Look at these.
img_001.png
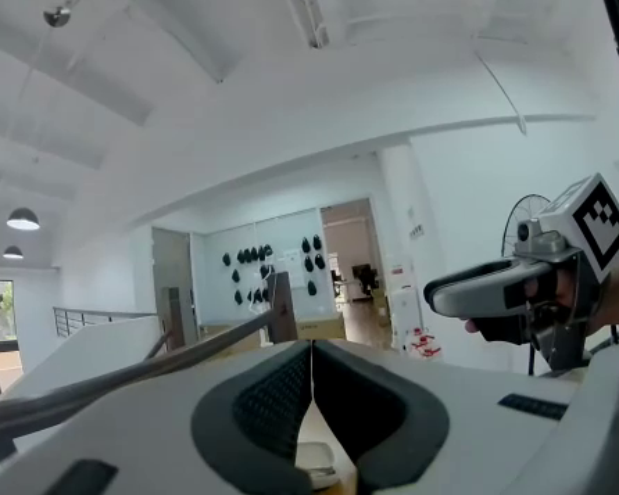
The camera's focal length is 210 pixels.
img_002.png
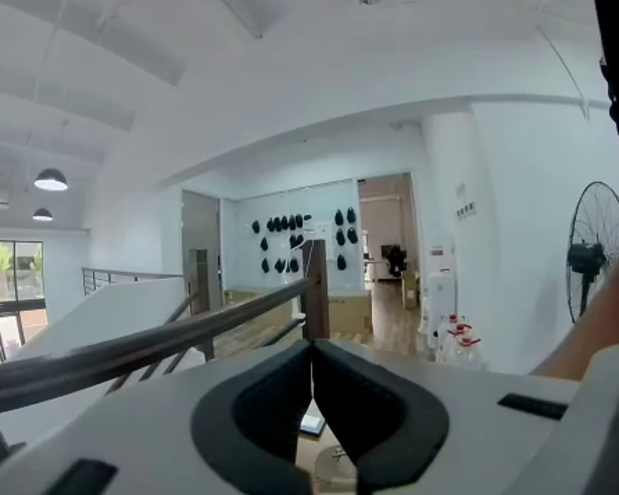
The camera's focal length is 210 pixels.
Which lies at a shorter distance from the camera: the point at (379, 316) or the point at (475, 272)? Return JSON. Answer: {"answer": "point at (475, 272)"}
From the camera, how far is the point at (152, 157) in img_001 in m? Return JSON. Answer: {"answer_m": 2.09}
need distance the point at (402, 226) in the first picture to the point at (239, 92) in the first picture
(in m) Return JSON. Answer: {"answer_m": 2.42}
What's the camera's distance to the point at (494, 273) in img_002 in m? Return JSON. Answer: {"answer_m": 1.09}
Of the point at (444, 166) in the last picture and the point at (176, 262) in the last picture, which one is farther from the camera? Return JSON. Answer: {"answer": "point at (176, 262) in the last picture"}
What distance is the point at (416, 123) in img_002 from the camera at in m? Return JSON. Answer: {"answer_m": 2.77}
